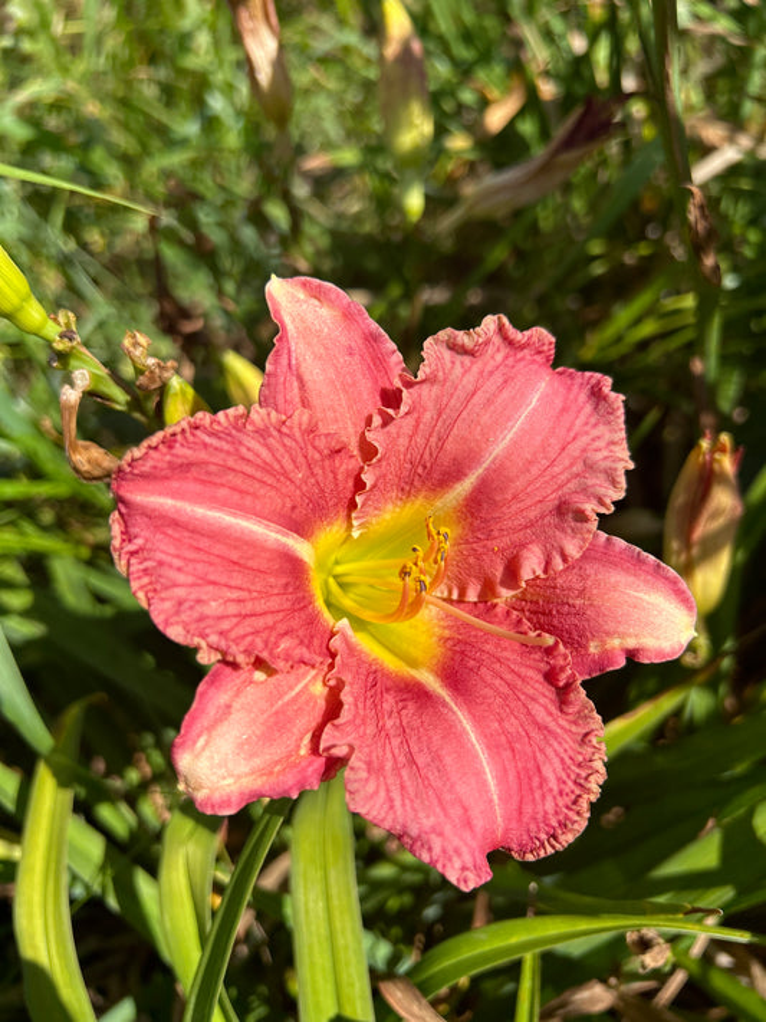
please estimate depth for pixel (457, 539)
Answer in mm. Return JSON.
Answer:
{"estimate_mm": 273}
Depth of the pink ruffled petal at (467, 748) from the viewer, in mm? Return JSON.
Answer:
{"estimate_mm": 245}
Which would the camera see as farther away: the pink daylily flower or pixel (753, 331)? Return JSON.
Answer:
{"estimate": "pixel (753, 331)"}
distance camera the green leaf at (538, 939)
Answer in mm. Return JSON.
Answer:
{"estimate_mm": 250}
